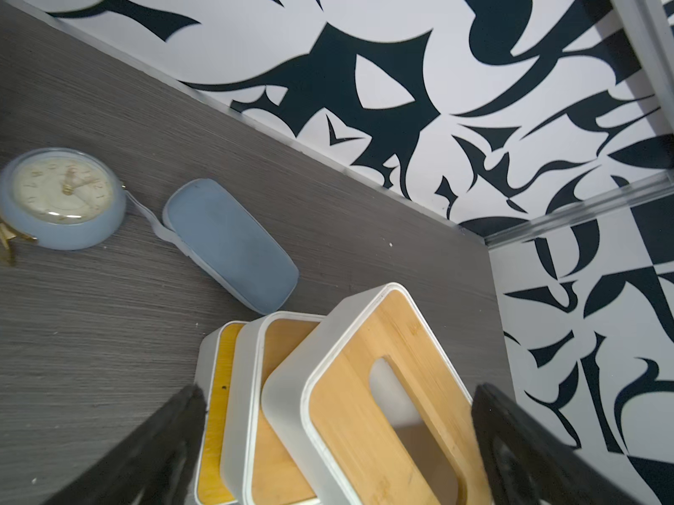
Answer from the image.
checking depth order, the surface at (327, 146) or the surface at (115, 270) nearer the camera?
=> Looks like the surface at (115, 270).
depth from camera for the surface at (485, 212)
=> Around 74.9cm.
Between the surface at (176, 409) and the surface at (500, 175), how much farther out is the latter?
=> The surface at (500, 175) is farther by 53.7cm.
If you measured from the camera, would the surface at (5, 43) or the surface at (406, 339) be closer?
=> The surface at (406, 339) is in front.
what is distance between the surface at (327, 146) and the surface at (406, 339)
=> Estimated: 41.6cm.
